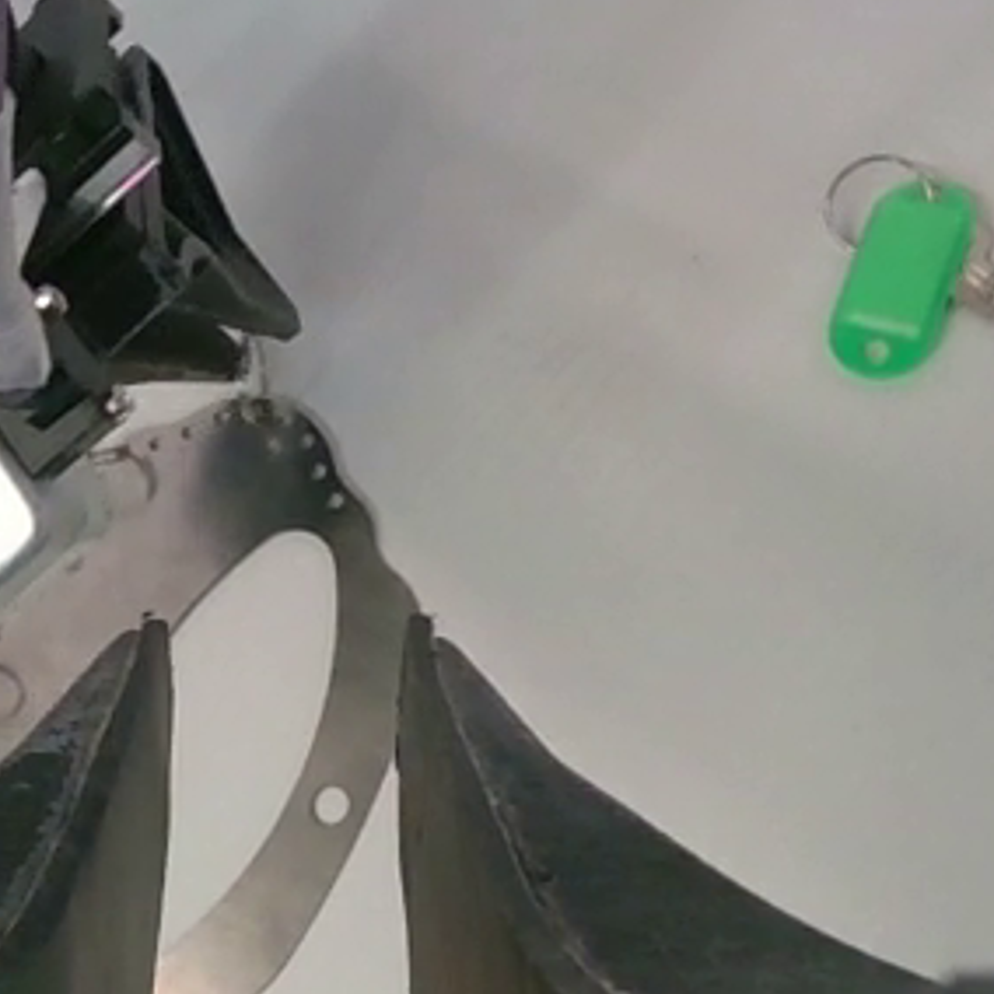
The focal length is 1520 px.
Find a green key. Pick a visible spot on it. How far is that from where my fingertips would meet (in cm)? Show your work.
Where the fingertips would meet: at (279, 669), depth ≈ 14.9 cm
Green key: at (918, 236), depth ≈ 33.2 cm
Ahead = object depth − fingertip depth = 33.2 − 14.9 = 18.3 cm
Right of the fingertips ≈ 13.9 cm
Down from the fingertips ≈ -7.5 cm
Total distance = √(ahead² + right² + down²) = √(18.3² + 13.9² + (-7.5)²) = 24.2 cm
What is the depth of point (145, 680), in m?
0.14
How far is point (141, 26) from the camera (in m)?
0.47
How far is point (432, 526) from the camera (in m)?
0.36
